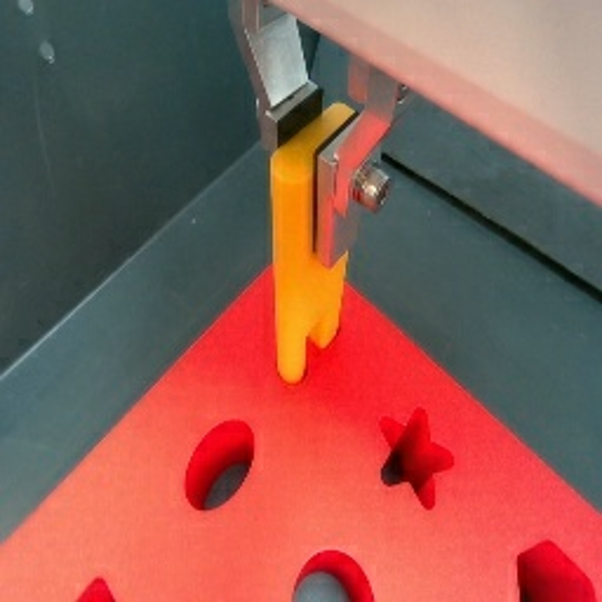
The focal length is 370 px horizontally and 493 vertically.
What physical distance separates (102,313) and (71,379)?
4.1cm

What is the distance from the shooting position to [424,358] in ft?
0.669

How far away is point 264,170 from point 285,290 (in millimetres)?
214

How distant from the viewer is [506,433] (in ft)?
0.609

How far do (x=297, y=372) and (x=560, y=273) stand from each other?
257 millimetres

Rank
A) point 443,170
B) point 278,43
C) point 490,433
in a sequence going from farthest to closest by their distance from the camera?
point 443,170 > point 490,433 > point 278,43

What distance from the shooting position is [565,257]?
0.299 m

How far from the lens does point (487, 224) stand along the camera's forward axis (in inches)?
12.87

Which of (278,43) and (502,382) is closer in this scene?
(278,43)

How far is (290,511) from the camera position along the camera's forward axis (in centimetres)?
16.3

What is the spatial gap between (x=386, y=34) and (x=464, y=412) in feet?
0.522

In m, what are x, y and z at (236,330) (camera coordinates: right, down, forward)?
(-0.032, 0.012, 0.206)

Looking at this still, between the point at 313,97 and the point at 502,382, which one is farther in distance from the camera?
the point at 502,382

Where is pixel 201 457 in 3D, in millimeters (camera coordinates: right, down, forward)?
(-46, 58, 180)

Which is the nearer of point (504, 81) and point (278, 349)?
point (504, 81)

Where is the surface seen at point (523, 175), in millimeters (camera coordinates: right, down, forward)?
(193, -80, 307)

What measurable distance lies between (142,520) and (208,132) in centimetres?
24.1

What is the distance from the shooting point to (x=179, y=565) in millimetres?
151

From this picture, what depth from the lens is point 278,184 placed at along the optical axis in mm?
124

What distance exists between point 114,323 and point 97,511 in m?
0.124

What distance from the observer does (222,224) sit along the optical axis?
312 millimetres

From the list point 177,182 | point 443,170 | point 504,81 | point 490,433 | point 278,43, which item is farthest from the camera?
point 443,170

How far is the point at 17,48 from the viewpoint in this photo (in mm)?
204
